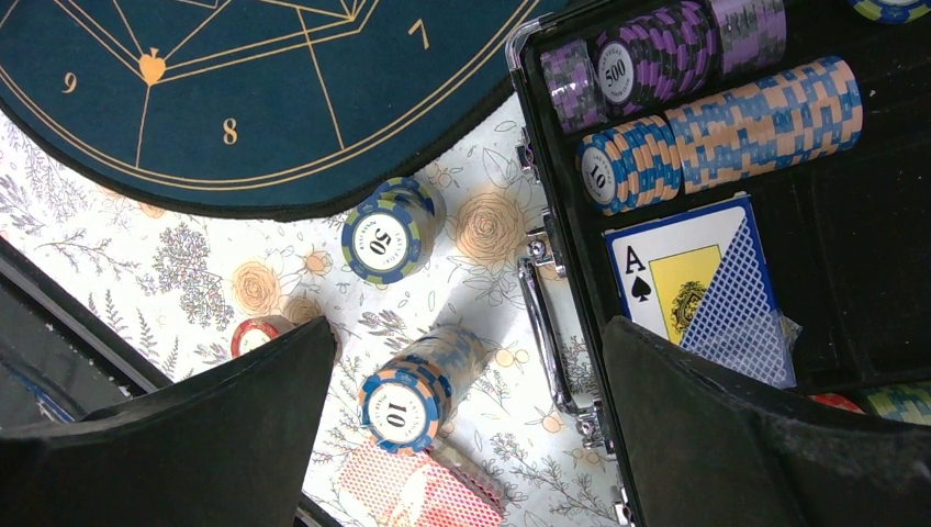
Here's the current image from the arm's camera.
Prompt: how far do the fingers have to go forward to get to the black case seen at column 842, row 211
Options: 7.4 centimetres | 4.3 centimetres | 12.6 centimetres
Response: 7.4 centimetres

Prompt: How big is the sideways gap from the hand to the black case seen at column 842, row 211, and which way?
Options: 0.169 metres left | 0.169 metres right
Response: 0.169 metres right

